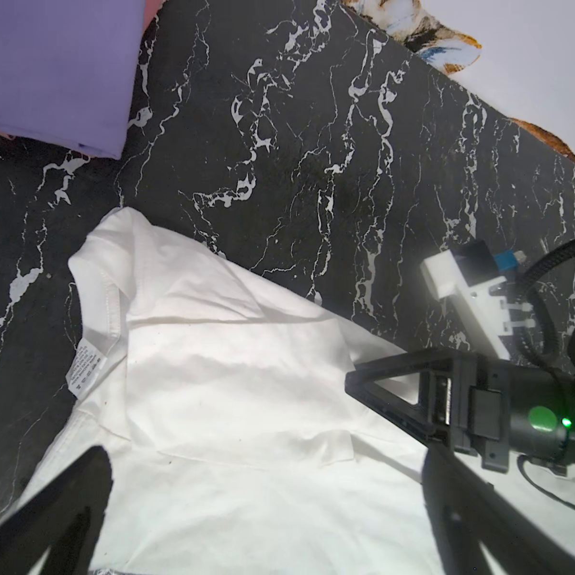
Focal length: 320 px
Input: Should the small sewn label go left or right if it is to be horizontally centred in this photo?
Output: right
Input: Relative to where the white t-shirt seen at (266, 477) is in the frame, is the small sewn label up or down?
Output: up
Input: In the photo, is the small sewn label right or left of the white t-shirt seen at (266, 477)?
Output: left
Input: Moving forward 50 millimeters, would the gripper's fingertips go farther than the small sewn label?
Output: nope
